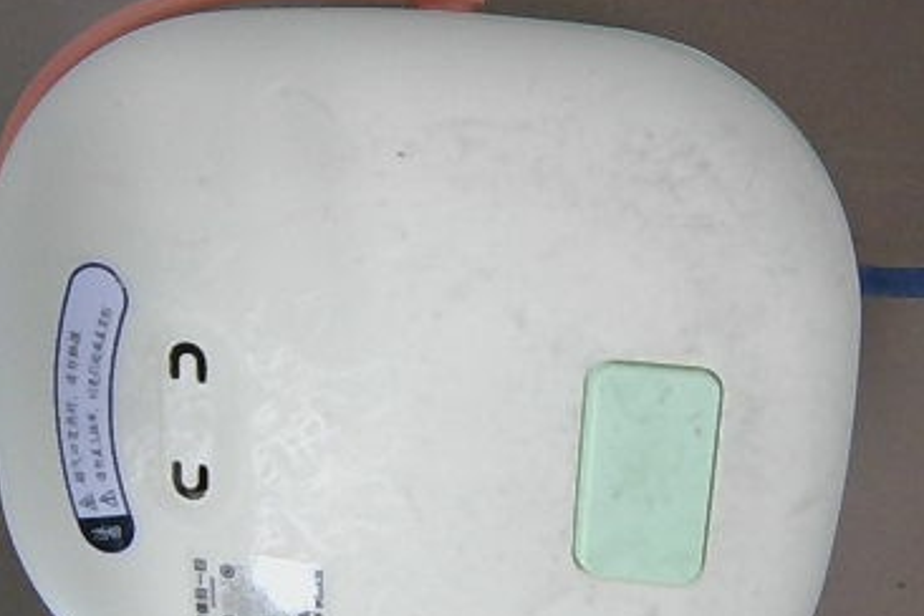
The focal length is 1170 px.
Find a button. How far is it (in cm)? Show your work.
Position in the image: (647, 455)
Opposite edges: (578, 467), (714, 478)
Size in pixels = sqrt((714 - 578)^2 + (478 - 467)^2) = 136 px
Physical size ≈ 2.6 cm
Depth = focal length * physical size / size in pixels = 1170 * 2.6 / 136 = 22.4 cm
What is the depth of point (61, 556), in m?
0.259
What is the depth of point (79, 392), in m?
0.243
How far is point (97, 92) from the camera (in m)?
0.234
